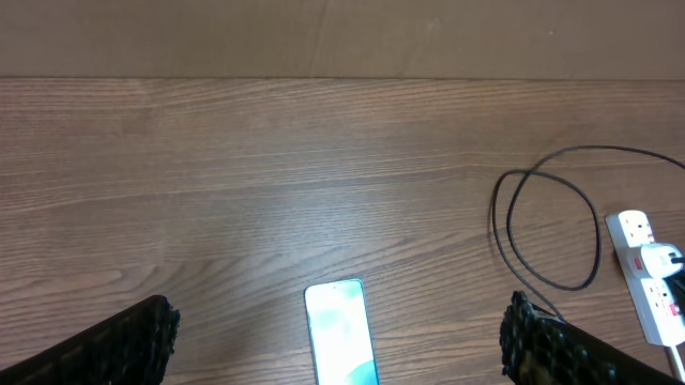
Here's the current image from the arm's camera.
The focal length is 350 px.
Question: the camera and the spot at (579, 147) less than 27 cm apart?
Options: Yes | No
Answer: No

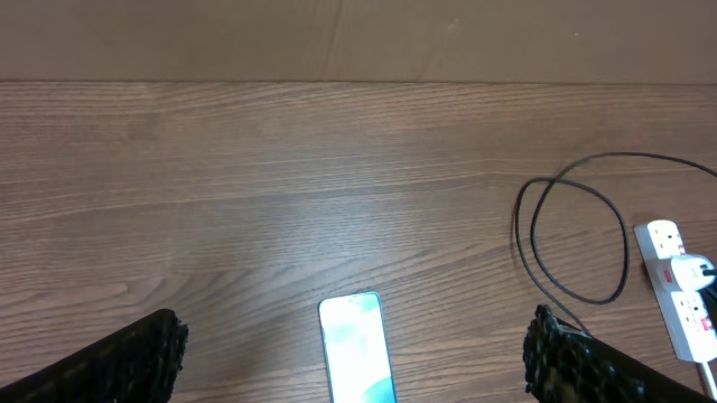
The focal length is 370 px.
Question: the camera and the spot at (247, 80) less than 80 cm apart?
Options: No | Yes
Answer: Yes

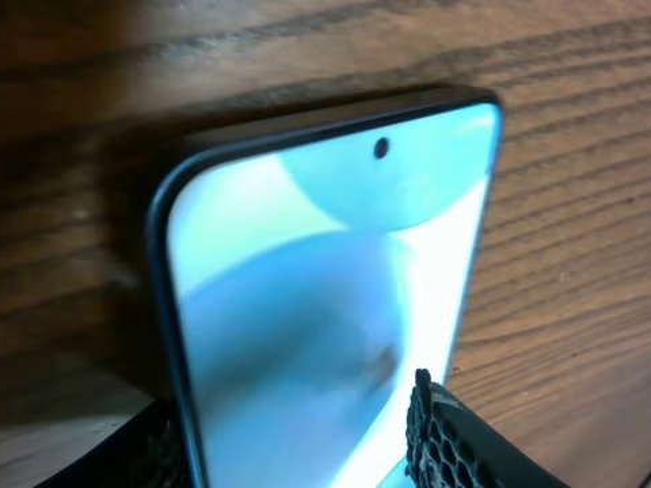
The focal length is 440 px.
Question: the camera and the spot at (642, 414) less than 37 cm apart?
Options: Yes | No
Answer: Yes

